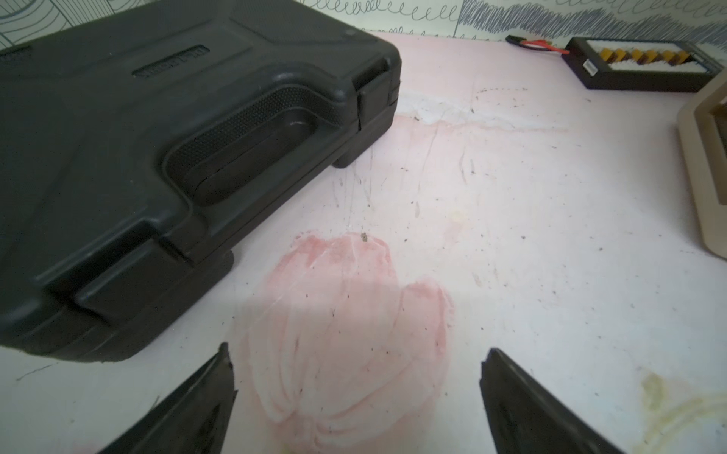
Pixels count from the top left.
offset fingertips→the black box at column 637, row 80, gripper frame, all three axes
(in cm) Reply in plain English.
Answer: 28.8 cm to the right, 9.0 cm up and 23.3 cm forward to reach the black box at column 637, row 80.
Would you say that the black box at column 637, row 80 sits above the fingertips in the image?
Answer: Yes.
